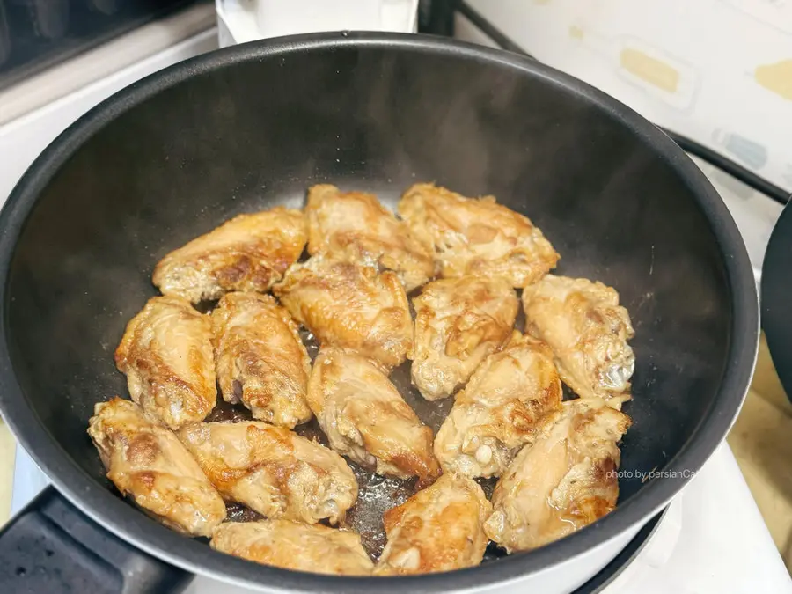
Give me the range from the camera to the chicken wing located at [273, 470]. Roughly is fine. Answer: 47 cm
Planning a pinch grasp on the chicken wing located at [273, 470]: how wide is it? Roughly is fine. Answer: 4 cm
Need to know how long the chicken wing located at [273, 470] is before moving on. Roughly is fine. Answer: 8 cm
